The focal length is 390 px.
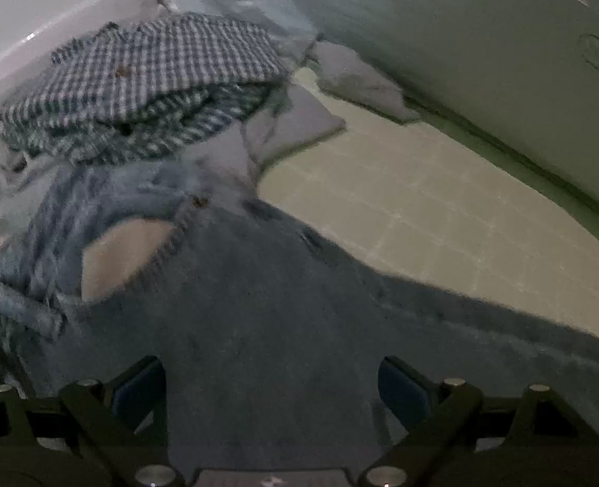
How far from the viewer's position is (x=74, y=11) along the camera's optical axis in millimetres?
373

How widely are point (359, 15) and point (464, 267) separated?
276 millimetres

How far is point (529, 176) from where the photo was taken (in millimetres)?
358

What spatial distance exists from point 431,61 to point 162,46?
0.257 m

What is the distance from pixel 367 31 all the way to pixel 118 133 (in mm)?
274

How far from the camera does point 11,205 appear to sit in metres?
0.246

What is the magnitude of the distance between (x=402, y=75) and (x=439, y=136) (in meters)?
0.077

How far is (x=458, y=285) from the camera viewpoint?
0.261 m

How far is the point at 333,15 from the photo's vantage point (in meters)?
0.381

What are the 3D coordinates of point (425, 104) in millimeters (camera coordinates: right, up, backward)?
(140, 154, -401)

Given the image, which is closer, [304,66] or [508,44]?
[508,44]

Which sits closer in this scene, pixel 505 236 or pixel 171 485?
pixel 171 485

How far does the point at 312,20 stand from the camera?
40.5cm

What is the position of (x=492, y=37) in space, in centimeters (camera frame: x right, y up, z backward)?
(17.1, 18.2, -28.0)

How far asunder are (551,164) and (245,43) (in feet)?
1.099

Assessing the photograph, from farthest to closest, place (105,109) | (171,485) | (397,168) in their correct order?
(397,168) → (105,109) → (171,485)

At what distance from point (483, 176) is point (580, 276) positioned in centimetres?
13.2

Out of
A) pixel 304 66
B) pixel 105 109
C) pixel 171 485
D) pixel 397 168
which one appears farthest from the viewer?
pixel 304 66

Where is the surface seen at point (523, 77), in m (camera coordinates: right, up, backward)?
(0.203, 0.152, -0.289)

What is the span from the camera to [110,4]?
15.77 inches

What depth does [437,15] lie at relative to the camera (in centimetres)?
30.1

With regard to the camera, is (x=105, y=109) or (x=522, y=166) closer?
(x=105, y=109)

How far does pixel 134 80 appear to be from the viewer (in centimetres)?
27.7
